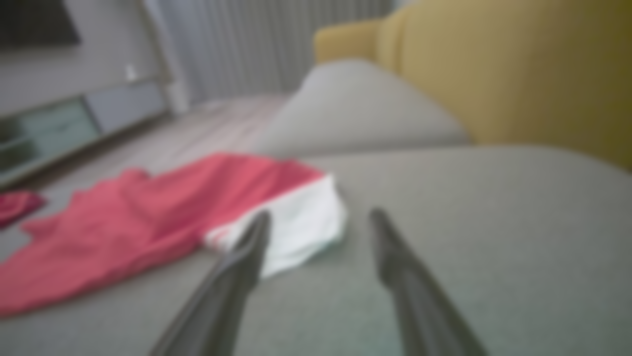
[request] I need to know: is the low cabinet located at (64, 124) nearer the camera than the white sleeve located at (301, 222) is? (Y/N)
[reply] N.
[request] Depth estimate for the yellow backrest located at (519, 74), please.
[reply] 0.44 m.
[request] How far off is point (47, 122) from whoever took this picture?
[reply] 1.57 m.
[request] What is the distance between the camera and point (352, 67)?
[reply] 1.59 m.
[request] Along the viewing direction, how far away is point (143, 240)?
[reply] 0.24 m.
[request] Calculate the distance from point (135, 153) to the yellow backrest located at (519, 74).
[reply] 2.36 m.
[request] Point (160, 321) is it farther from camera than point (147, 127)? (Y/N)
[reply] N.
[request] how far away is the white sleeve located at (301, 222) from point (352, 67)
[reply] 1.64 m.
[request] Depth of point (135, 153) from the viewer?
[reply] 1.92 m.
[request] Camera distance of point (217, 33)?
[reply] 3.20 m.
